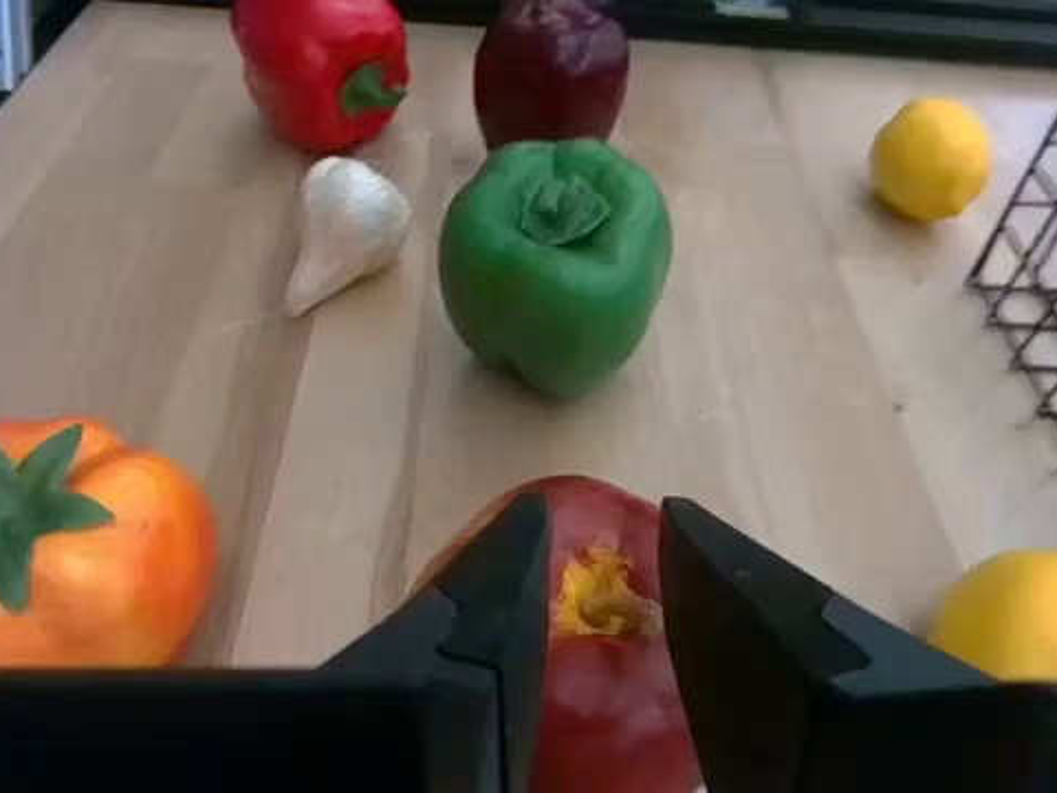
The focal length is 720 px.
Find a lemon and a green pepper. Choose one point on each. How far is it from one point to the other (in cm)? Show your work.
Lemon: at (1047, 617), depth ≈ 18.2 cm
Green pepper: at (556, 227), depth ≈ 22.1 cm
Gap across the image ≈ 16.7 cm
Depth gap = 22.1 - 18.2 = 3.9 cm
Straight-line distance = √(gap across the image² + depth gap²) = √(16.7² + 3.9²) = 17.1 cm
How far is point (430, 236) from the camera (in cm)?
32.6
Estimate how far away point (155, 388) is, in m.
0.26
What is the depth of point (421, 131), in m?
0.38
